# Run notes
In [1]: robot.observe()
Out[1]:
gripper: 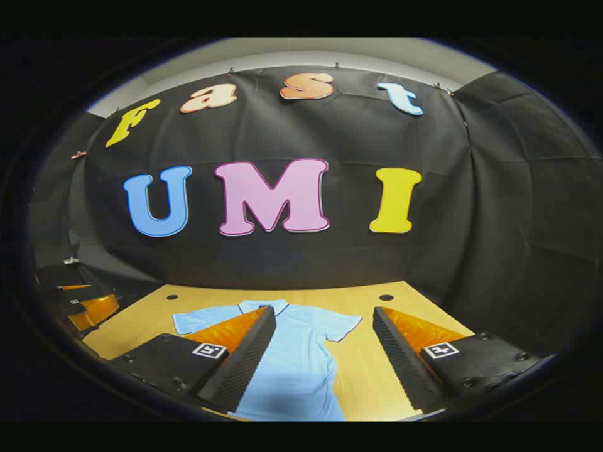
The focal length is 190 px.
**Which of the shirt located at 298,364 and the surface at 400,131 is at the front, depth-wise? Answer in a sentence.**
The nearer to the camera, of the shirt located at 298,364 and the surface at 400,131, is the shirt located at 298,364.

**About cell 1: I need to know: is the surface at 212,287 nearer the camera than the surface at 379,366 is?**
No.

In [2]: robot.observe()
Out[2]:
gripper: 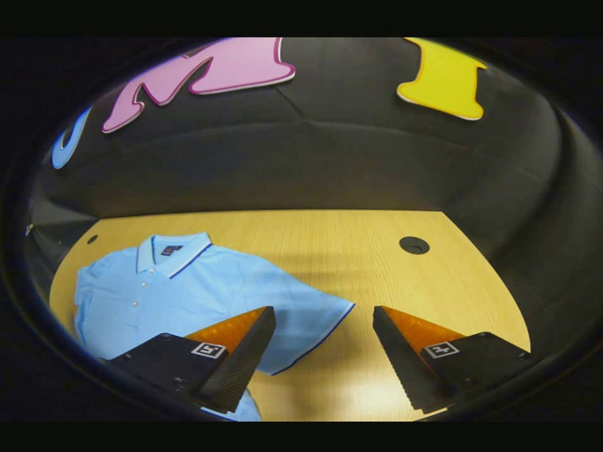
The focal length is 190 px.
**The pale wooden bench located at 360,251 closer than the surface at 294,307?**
No.

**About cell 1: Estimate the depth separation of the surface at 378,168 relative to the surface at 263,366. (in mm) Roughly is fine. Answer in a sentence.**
Seen from the camera, the surface at 378,168 lies further off than the surface at 263,366 by about 270 mm.

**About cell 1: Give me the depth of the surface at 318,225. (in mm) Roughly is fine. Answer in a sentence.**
Relative to the camera, the surface at 318,225 sits at a depth of 639 mm.

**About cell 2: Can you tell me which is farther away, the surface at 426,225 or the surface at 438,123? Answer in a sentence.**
Ranking the surface at 426,225 and the surface at 438,123 by depth, the farther comes out as the surface at 426,225.

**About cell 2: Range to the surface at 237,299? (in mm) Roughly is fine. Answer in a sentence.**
Looking through the camera, the surface at 237,299 is about 210 mm away.

